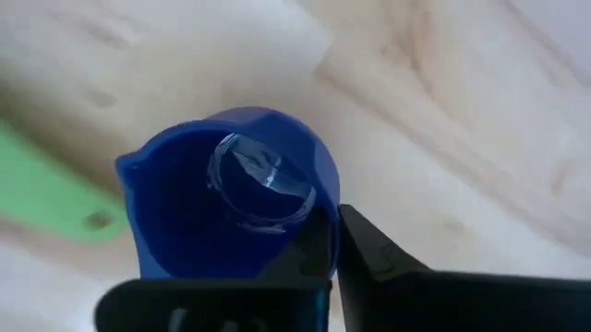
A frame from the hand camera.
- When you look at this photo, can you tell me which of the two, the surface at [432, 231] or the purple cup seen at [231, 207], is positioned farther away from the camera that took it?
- The farther one is the surface at [432, 231].
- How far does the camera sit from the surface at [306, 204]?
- It's 5.3 in away.
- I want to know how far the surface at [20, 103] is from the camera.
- 5.3 in from the camera.
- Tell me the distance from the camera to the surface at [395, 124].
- Around 6.0 in.
